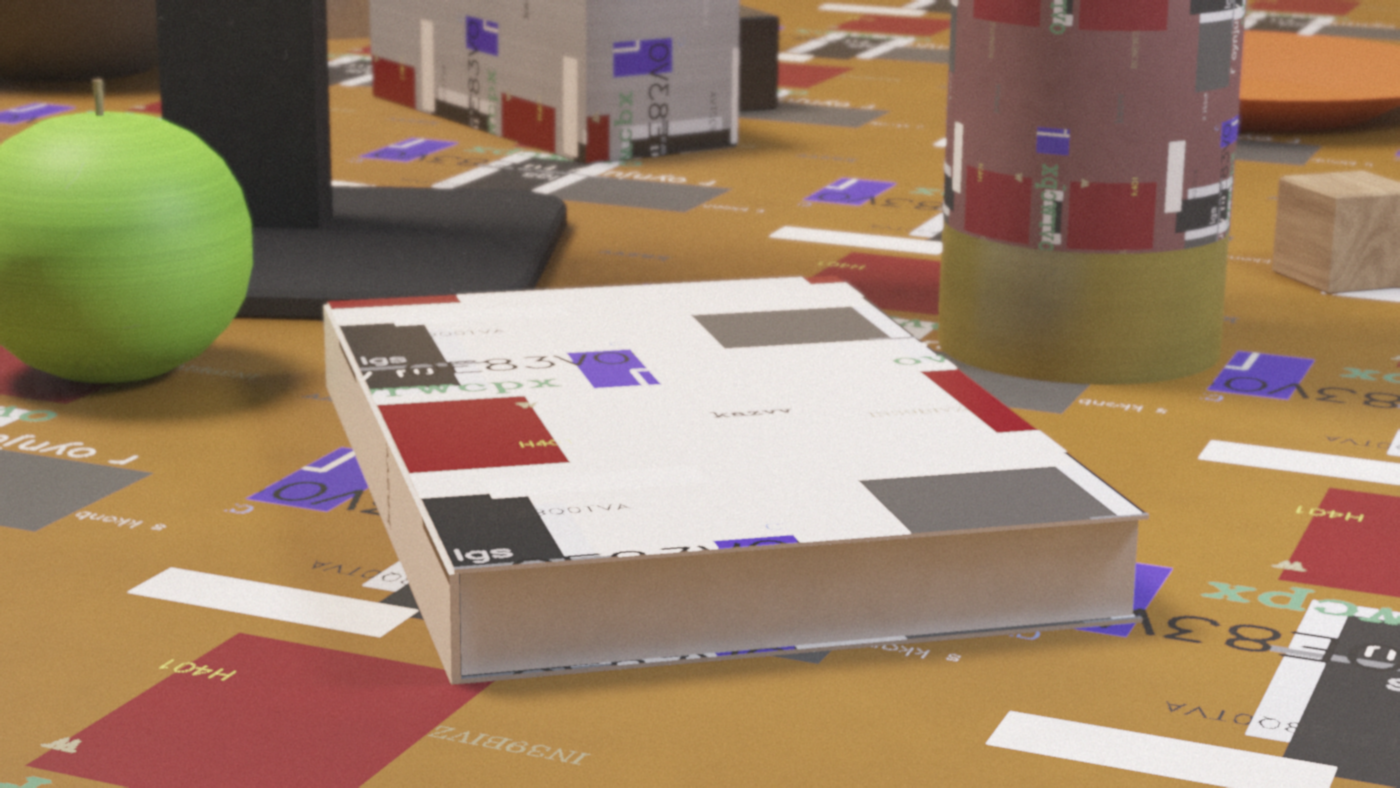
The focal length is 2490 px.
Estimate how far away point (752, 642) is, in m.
0.536
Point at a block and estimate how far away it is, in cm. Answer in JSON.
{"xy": [1338, 231], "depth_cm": 84.5}
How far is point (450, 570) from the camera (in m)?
0.514
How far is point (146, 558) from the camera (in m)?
0.589
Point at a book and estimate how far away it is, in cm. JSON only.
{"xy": [707, 479], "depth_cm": 57.0}
